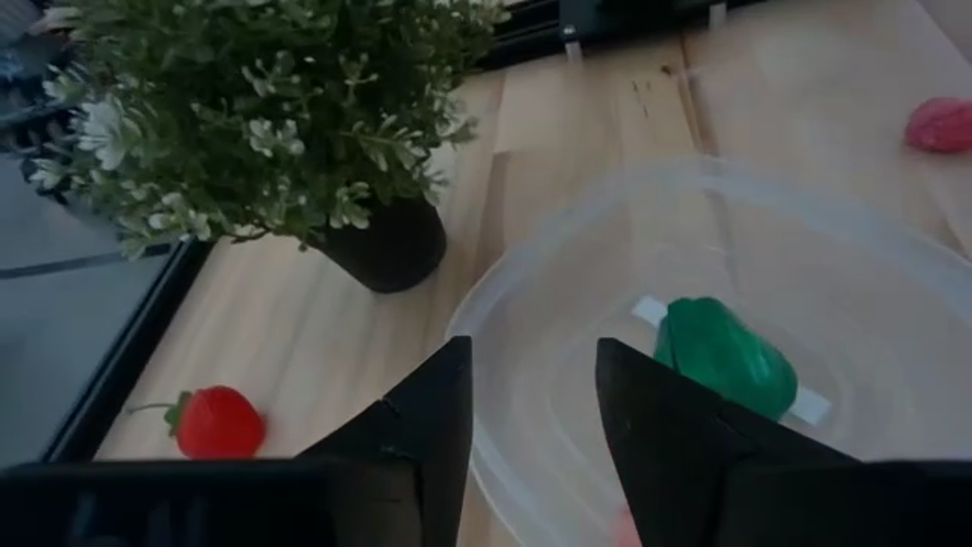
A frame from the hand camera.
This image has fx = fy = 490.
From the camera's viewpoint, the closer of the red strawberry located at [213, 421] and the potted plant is the potted plant.
